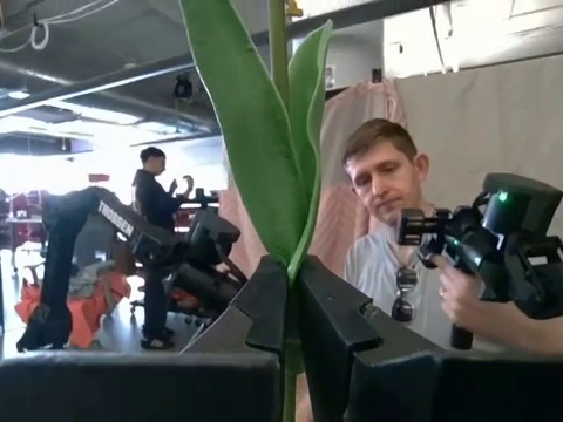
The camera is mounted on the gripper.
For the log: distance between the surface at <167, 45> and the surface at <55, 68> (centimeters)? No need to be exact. 113 centimeters
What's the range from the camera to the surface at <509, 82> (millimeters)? 1583 millimeters
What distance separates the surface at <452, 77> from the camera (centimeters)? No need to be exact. 164 centimeters
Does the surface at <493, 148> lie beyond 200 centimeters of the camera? no
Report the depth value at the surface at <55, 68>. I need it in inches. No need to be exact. 141 inches
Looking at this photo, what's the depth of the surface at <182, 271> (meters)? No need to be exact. 0.61 meters
